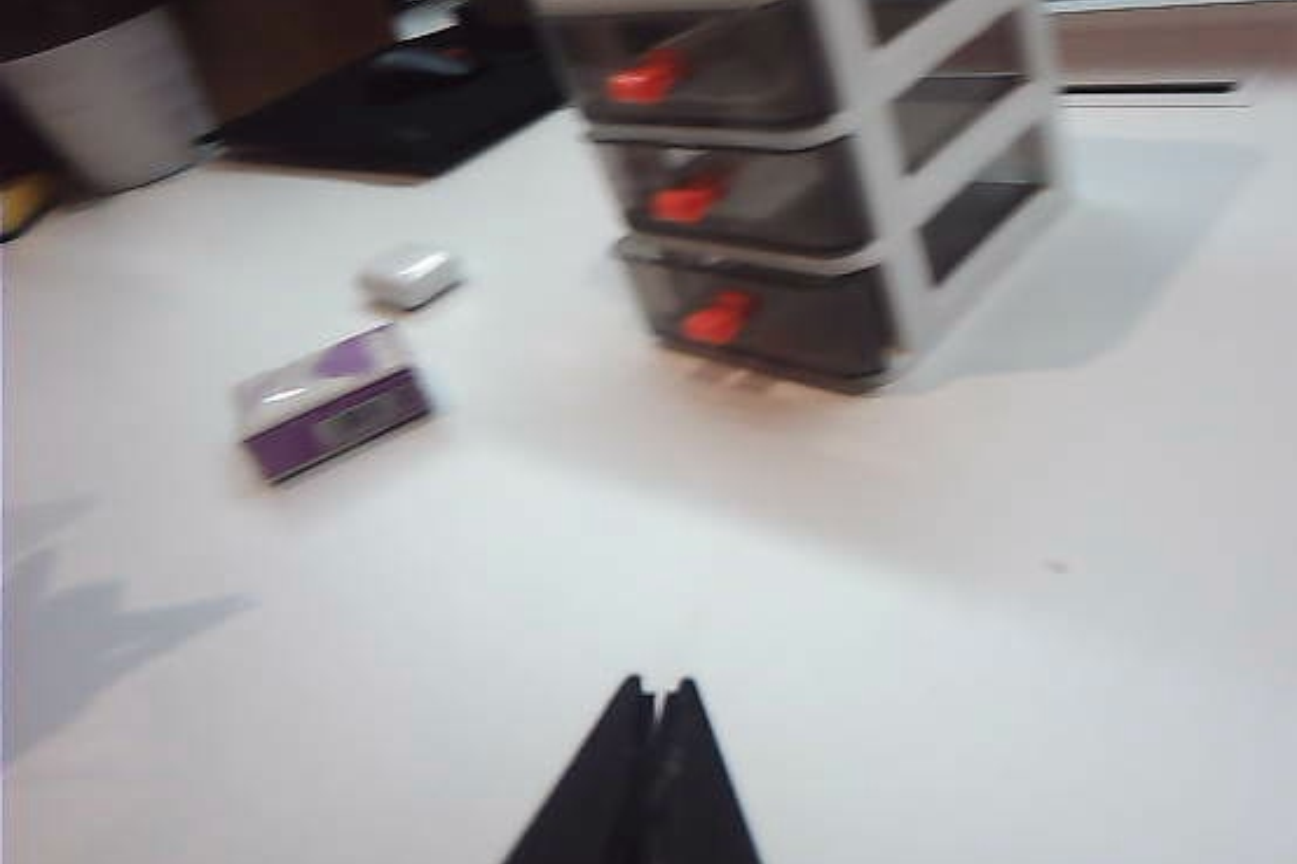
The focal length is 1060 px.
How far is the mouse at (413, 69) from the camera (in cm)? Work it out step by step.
Physical size ~ 9.2 cm
Opposite edges: (365, 84), (468, 53)
Size in pixels = sqrt((468 - 365)**2 + (84 - 53)**2) = 108 px
Depth = focal length * physical size / size in pixels = 1060 * 9.2 / 108 = 90.3 cm
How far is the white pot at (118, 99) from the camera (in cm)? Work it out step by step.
Physical size ~ 13.1 cm
Opposite edges: (85, 38), (135, 184)
Size in pixels = sqrt((135 - 85)**2 + (184 - 38)**2) = 154 px
Depth = focal length * physical size / size in pixels = 1060 * 13.1 / 154 = 90.2 cm
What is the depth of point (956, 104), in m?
0.419
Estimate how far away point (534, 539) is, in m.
0.379
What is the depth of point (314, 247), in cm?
70.8
